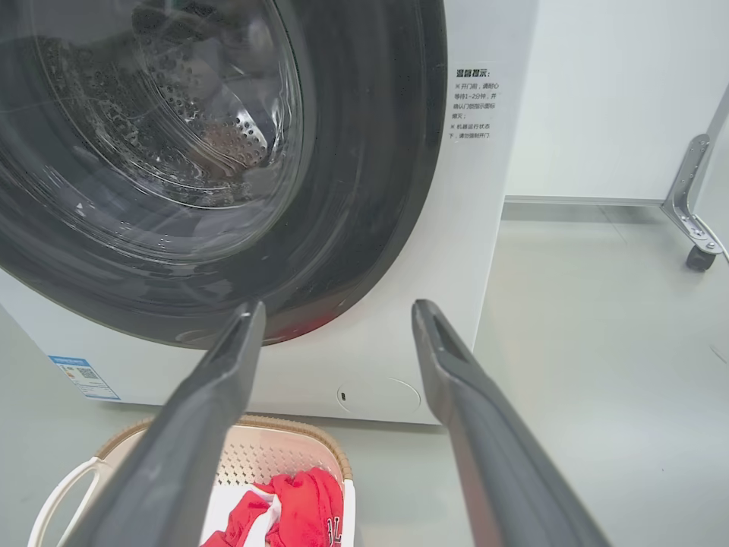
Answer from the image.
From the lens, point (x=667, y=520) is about 45 cm away.
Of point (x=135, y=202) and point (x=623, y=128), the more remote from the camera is point (x=623, y=128).
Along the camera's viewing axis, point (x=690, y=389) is 61 cm out.
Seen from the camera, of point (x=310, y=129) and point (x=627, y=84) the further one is point (x=627, y=84).
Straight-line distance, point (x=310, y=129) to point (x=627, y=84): 83 cm.
